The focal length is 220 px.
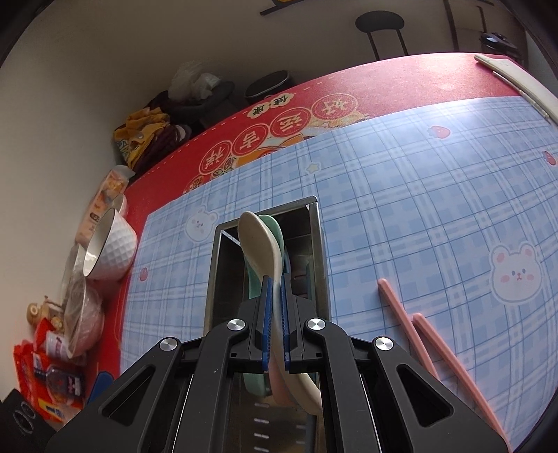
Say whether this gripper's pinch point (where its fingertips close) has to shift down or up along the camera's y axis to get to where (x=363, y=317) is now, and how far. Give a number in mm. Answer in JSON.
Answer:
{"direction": "down", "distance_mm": 26}

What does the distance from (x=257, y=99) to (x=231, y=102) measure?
0.721 ft

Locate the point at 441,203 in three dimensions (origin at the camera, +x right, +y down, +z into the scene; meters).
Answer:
(0.143, -0.024, 0.144)

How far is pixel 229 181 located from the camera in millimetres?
294

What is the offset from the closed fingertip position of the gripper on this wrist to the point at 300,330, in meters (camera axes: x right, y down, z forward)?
(0.008, 0.002, -0.053)

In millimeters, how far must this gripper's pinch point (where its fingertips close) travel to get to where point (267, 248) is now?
27

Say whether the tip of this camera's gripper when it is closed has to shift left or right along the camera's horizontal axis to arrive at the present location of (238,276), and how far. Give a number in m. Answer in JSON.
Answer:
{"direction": "left", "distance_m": 0.035}

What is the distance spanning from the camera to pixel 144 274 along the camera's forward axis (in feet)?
0.97

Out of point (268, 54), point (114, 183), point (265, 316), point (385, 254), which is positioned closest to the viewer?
point (265, 316)

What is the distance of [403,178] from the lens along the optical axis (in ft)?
0.57

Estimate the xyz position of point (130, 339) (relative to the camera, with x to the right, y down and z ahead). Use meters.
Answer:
(-0.224, 0.168, 0.246)

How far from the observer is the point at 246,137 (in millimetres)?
338

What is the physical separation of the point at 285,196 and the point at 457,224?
0.571 feet

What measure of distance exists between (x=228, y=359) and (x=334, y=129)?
0.897ft

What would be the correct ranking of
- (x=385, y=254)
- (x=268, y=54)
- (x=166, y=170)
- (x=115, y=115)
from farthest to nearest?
1. (x=268, y=54)
2. (x=115, y=115)
3. (x=166, y=170)
4. (x=385, y=254)

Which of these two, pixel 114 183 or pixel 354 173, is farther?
pixel 114 183

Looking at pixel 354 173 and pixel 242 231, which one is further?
pixel 354 173

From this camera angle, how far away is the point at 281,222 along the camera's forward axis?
0.17m

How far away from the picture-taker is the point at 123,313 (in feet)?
0.93

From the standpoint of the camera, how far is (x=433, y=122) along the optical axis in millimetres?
180

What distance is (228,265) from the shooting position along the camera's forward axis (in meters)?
0.19

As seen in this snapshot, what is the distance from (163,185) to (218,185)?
19.7 cm

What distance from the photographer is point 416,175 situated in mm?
167

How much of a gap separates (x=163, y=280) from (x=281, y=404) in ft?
0.73

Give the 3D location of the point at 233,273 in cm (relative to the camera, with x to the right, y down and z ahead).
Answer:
(-3.8, 3.8, 19.0)

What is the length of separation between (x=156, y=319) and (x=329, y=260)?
0.23 meters

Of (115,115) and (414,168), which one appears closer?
(414,168)
